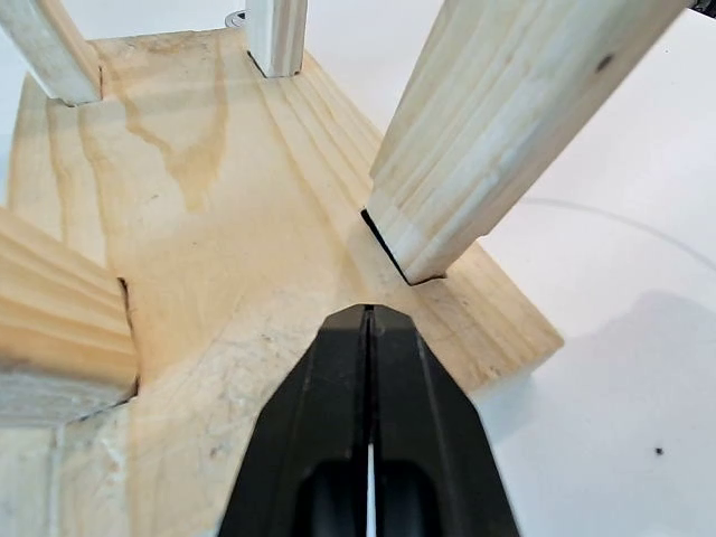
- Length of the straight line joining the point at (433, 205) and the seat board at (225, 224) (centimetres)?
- approximately 7.9 centimetres
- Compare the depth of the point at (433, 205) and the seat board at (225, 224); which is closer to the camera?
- the point at (433, 205)
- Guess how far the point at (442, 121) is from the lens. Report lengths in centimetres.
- approximately 9.0 centimetres
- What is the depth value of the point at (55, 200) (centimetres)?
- approximately 12.9 centimetres
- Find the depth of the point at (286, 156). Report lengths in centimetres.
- approximately 15.6 centimetres
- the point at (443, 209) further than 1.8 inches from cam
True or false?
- true
